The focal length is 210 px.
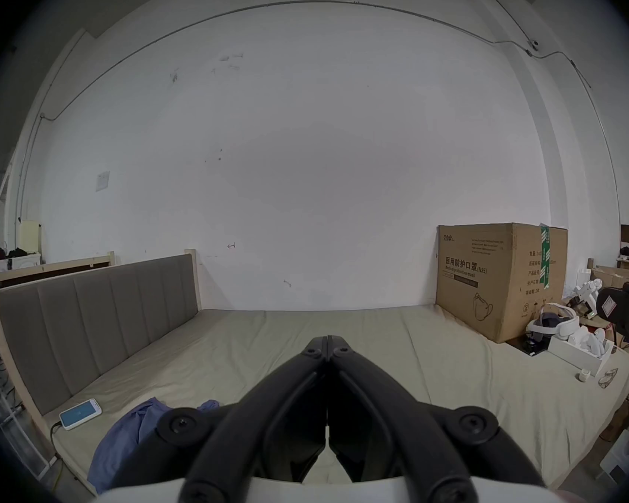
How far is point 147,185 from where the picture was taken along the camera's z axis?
3.910ft

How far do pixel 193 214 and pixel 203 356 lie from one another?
0.890 m

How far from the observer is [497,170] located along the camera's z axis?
110.4 centimetres

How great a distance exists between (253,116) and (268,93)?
20.0 cm

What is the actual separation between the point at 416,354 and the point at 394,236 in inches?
27.84

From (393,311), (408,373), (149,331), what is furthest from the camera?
(393,311)

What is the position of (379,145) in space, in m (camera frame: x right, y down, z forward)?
(0.385, -0.641, 1.136)

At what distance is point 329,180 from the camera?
3.810 feet

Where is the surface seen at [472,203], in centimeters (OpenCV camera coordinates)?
(105.3, -32.7, 113.4)

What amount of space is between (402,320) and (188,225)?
4.509ft

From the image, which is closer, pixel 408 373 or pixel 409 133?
pixel 408 373

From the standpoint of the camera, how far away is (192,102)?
3.738ft

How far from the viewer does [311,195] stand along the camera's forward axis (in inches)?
46.07

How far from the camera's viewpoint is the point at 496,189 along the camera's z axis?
3.658ft

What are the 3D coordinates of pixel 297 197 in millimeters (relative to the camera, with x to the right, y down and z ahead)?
(-96, -308, 1173)

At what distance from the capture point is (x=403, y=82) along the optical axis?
108.8 centimetres

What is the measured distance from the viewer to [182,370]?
22.02 inches

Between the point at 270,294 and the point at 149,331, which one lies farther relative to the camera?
the point at 270,294

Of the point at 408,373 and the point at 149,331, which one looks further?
the point at 149,331

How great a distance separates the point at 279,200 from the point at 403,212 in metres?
0.728

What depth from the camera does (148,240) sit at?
1.219 meters

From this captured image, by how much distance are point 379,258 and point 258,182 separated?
83.7 cm

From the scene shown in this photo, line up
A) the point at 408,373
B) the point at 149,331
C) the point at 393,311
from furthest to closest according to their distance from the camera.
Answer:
the point at 393,311 > the point at 149,331 > the point at 408,373
